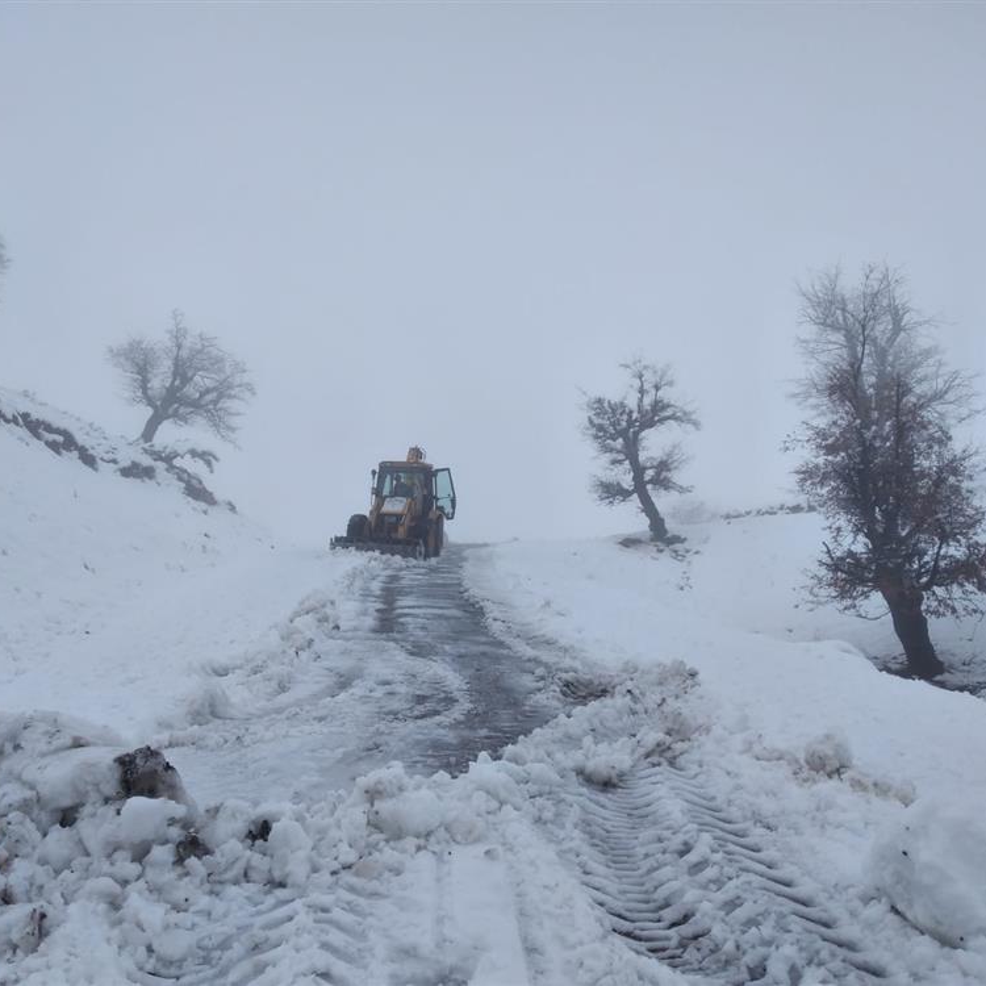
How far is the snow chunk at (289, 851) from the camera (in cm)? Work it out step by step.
Edges: (289, 818), (289, 886)
True size ~ 34.6 cm
Size in the image = 886 - 818 = 68 px
Focal length ~ 650 px
Distance = focal length * true size / size in the image = 650 * 34.6 / 68 = 330.7 cm
